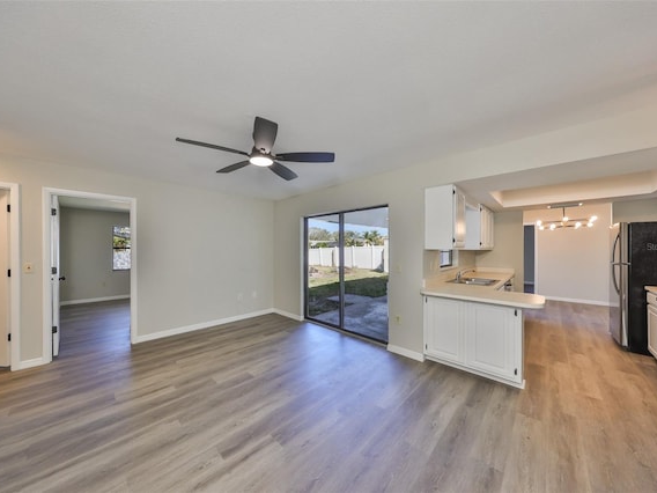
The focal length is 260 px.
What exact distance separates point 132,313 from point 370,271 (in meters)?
3.66

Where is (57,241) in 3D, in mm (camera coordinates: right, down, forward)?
(-3897, -76, 3598)

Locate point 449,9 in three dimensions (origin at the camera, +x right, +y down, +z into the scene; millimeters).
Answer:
(543, -1073, 1215)

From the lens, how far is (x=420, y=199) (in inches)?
134

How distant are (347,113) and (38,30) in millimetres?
1803

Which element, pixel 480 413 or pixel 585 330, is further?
pixel 585 330

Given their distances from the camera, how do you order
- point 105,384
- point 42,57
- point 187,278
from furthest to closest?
point 187,278, point 105,384, point 42,57

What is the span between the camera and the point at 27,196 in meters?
2.97

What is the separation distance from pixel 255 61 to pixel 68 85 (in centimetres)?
129

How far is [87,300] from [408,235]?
26.3 feet

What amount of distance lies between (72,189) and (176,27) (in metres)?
3.28

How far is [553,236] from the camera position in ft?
23.0

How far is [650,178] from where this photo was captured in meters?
3.86

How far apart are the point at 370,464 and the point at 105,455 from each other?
1789mm

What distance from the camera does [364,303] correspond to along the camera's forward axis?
4.55 meters

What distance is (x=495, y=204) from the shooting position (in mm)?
4712

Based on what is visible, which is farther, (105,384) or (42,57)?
(105,384)

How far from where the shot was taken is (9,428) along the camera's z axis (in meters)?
1.93

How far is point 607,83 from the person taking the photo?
5.80ft

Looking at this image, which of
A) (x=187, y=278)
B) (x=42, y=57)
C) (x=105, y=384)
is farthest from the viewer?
(x=187, y=278)

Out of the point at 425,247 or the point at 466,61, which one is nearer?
the point at 466,61

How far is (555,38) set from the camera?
1.39m

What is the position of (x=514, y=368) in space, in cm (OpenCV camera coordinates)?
(184, 121, 270)
